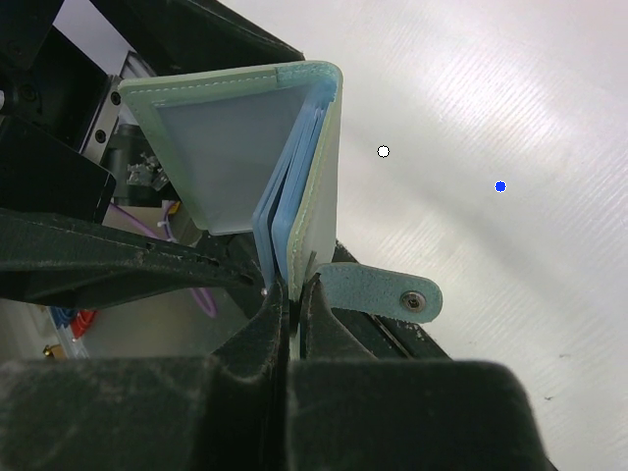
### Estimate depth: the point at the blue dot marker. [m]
The point at the blue dot marker is at a depth of 0.309 m.

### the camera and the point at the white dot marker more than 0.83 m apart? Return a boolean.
false

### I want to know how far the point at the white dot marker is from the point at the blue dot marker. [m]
The estimated distance from the point at the blue dot marker to the point at the white dot marker is 0.112 m.

